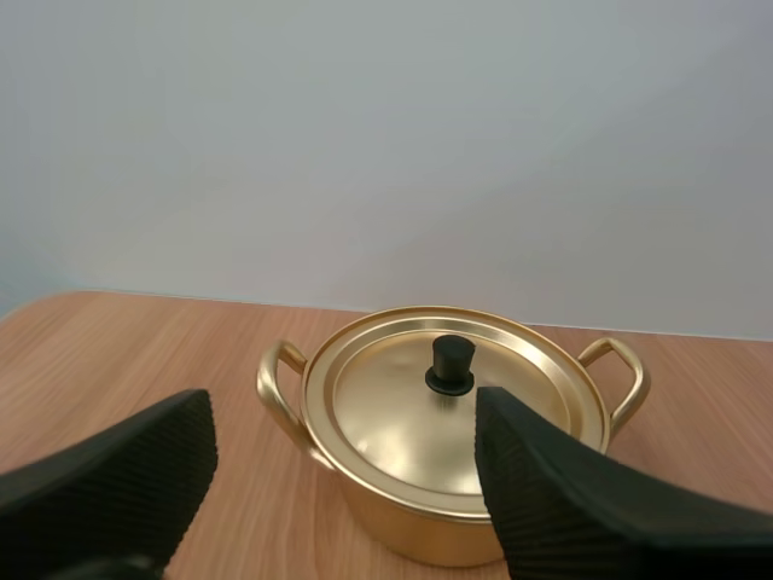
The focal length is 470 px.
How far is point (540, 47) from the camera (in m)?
0.339
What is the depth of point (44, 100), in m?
0.368
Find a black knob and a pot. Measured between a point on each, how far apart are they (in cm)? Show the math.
Black knob: at (449, 377), depth ≈ 24.7 cm
Pot: at (388, 401), depth ≈ 24.5 cm
Gap in the image plane ≈ 3.4 cm
Depth gap = 24.7 − 24.5 = 0.2 cm
Distance = √(gap in the image plane² + depth gap²) = √(3.4² + 0.2²) = 3.4 cm
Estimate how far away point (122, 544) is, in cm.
8.1
